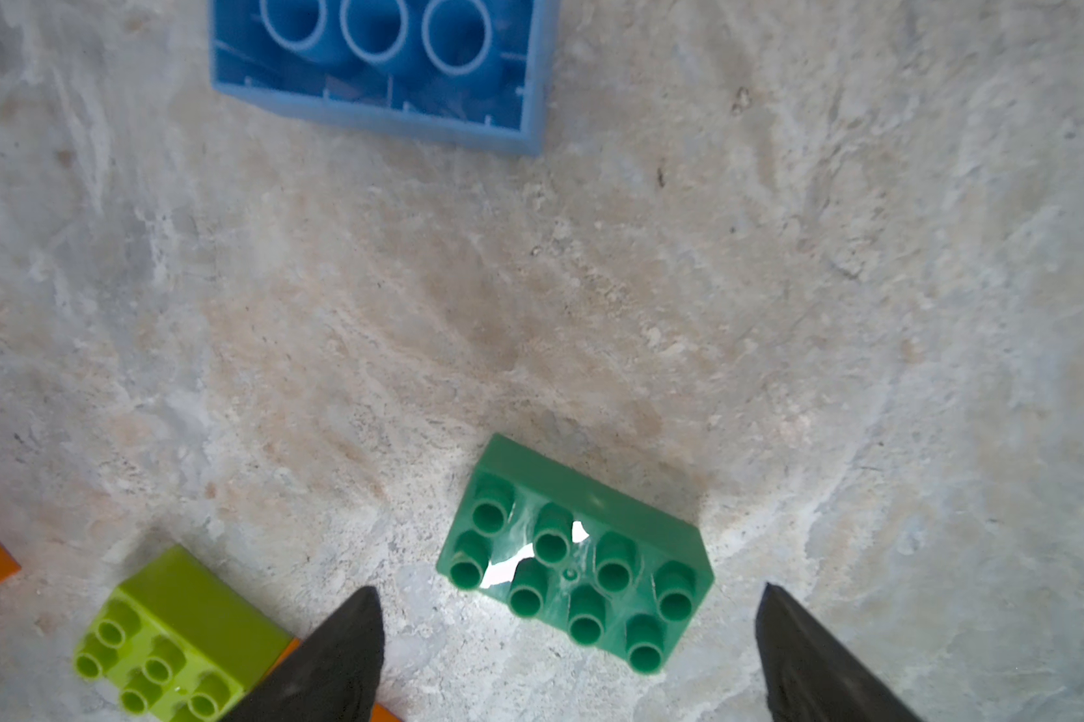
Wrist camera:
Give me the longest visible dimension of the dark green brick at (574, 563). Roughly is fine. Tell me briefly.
The span of the dark green brick at (574, 563) along its longest direction is 0.06 m.
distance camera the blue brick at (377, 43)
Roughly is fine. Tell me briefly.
Measured from the camera, the blue brick at (377, 43) is 0.09 m away.
